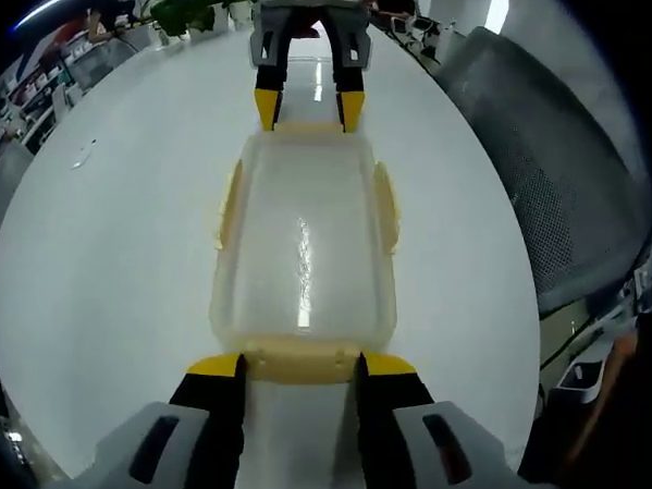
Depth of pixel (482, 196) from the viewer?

186 mm

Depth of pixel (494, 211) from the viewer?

180 mm

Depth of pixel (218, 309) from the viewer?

125 mm

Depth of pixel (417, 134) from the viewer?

216 mm

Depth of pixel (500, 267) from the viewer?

154 mm

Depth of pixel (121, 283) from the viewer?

126 mm

